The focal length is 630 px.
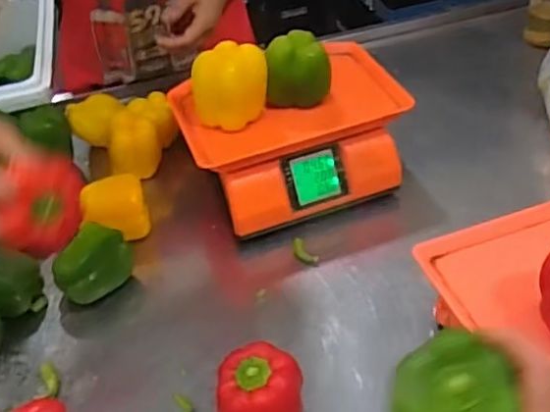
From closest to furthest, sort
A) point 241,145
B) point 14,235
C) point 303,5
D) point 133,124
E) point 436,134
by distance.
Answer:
point 14,235
point 241,145
point 133,124
point 436,134
point 303,5

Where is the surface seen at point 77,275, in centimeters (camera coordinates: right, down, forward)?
(-22.7, 7.9, 72.6)

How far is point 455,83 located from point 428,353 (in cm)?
77.8

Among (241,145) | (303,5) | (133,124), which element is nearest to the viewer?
(241,145)

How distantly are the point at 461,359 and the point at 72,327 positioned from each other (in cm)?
50.4

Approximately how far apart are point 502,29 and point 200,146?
2.293ft

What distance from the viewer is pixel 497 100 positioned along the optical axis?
40.81 inches

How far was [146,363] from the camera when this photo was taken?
26.91 inches

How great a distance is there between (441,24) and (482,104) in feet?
0.918

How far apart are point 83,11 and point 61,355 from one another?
1.764ft

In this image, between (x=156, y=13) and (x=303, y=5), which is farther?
(x=303, y=5)

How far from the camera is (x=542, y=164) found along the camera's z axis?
942 mm

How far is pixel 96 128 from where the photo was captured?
934 millimetres

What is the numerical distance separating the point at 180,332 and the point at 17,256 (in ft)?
0.682

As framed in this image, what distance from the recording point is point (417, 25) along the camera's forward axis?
4.113 ft

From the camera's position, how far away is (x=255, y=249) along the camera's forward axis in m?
0.808

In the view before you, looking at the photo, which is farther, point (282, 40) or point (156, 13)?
point (156, 13)

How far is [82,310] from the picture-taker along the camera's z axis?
2.497 feet

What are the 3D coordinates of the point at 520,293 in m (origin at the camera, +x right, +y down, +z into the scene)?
(0.222, 0.080, 0.568)

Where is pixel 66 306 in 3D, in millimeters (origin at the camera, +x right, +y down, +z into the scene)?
(-252, 121, 764)

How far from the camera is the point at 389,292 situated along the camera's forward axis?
73.4 centimetres

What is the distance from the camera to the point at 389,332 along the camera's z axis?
693 millimetres

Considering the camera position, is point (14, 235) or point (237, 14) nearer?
point (14, 235)
